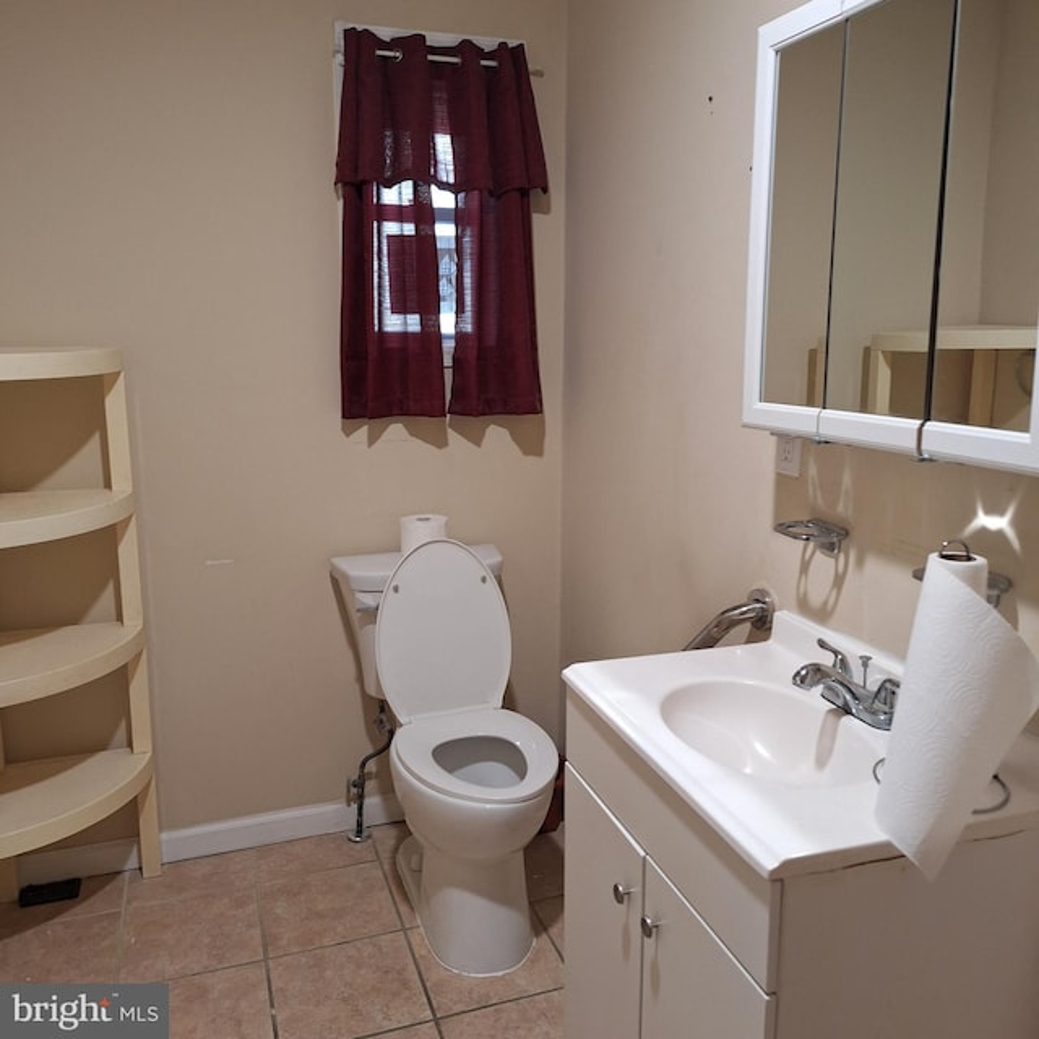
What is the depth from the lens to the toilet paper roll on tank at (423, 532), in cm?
253.9
